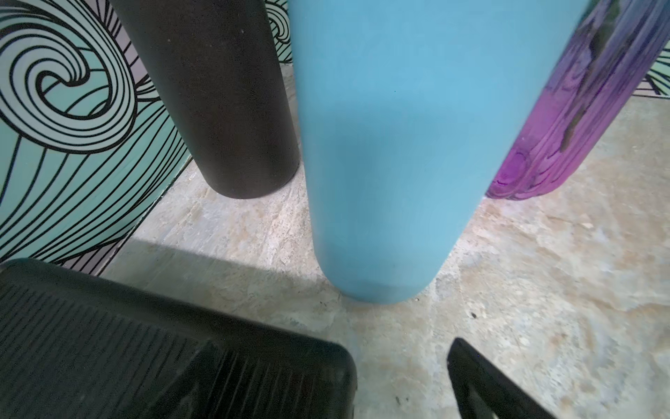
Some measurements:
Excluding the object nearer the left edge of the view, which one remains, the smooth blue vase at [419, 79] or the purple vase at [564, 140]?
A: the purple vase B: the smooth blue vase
A
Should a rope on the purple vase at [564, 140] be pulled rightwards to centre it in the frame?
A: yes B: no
B
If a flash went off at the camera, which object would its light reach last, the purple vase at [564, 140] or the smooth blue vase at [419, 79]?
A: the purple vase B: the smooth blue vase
A
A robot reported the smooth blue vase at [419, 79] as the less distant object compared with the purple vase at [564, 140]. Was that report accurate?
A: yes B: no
A
